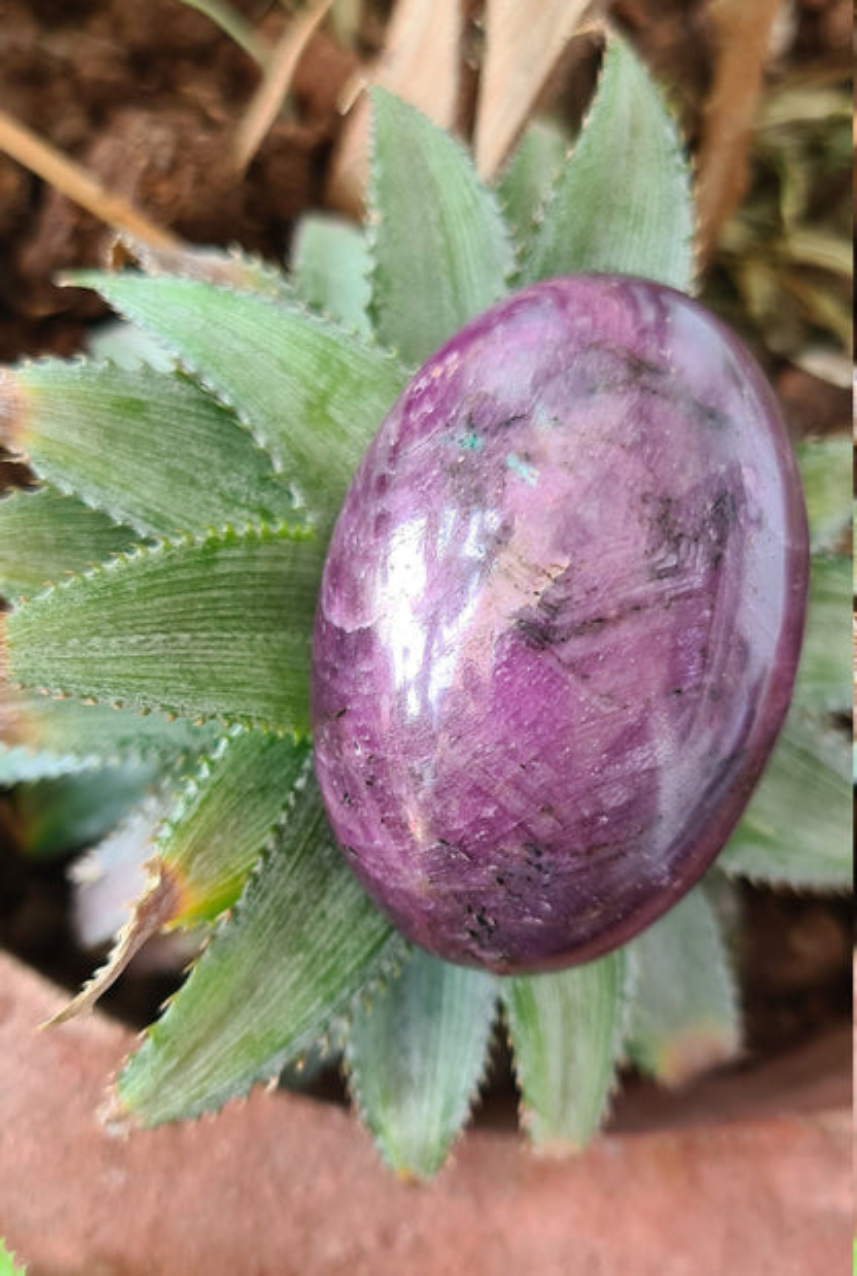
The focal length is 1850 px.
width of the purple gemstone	0.038 meters
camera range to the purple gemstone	0.144 meters
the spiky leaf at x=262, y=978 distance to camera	0.167 meters
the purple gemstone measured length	0.056 meters
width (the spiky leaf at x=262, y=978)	0.013 meters
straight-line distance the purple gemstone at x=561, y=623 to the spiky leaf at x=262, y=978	0.046 meters
